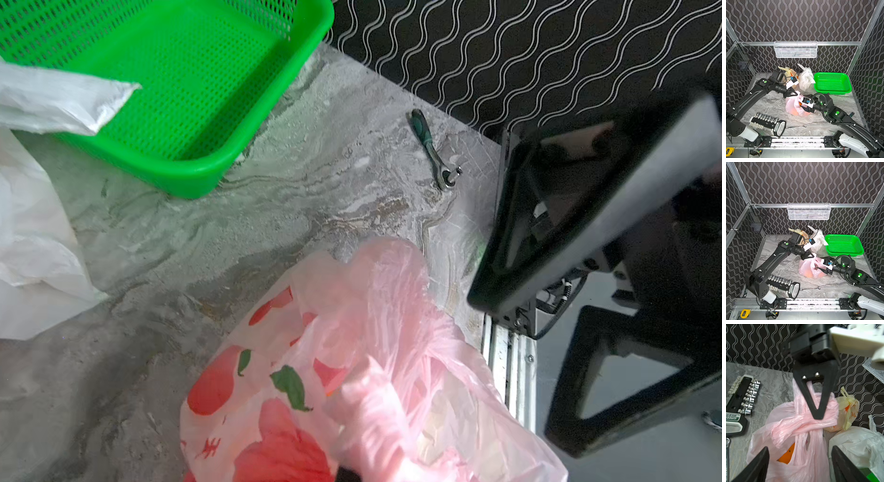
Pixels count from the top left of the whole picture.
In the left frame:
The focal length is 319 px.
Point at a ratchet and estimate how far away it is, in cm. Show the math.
Position in the image: (435, 149)
Edges: (418, 109), (452, 187)
Size in the image = √((452 − 418)² + (187 − 109)²) = 85 px
True size ≈ 14.4 cm
Depth = focal length × true size ÷ size in the image = 319 × 14.4 ÷ 85 = 54.0 cm
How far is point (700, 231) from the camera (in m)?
0.11
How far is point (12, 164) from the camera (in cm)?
24.2
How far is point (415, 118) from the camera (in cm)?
55.1
